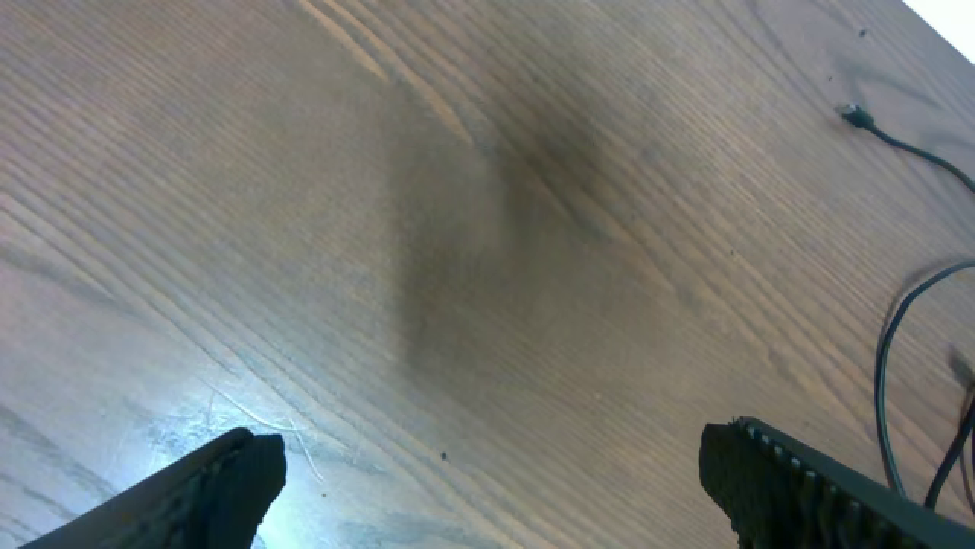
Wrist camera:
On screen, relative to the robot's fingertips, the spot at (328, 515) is lower.
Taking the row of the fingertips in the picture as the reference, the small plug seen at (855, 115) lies above it.
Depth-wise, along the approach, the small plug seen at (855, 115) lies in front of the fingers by 12.8 inches.
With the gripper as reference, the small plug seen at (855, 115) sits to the right.
